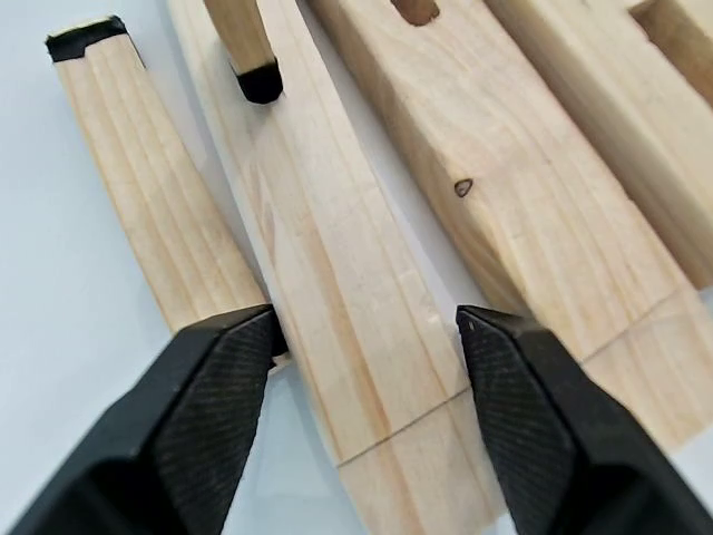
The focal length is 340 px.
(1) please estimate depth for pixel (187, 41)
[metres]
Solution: 0.107 m.
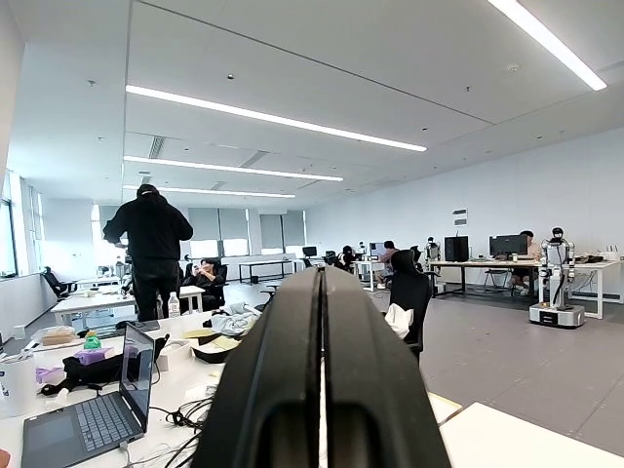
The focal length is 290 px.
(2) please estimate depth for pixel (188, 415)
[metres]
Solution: 0.814 m.
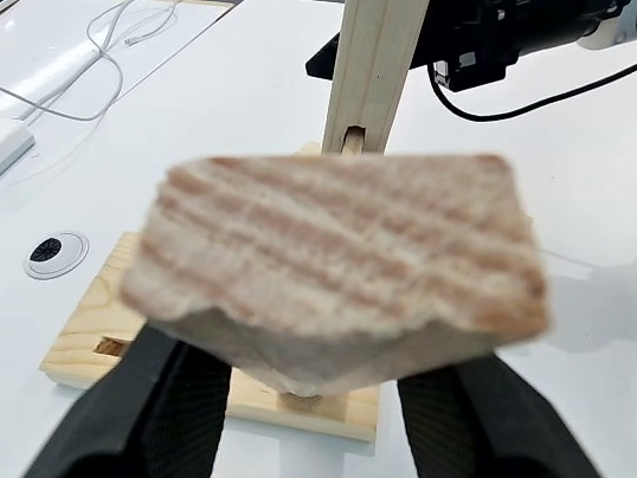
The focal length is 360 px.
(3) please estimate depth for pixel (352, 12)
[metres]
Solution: 0.122 m.
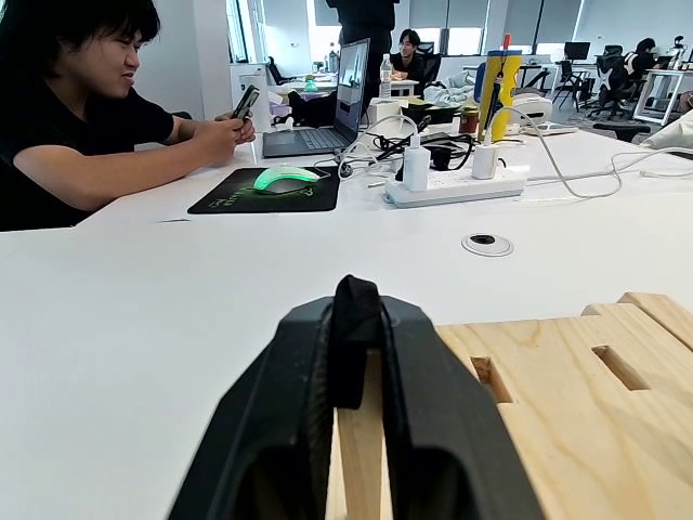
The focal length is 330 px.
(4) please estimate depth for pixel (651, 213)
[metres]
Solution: 0.454 m.
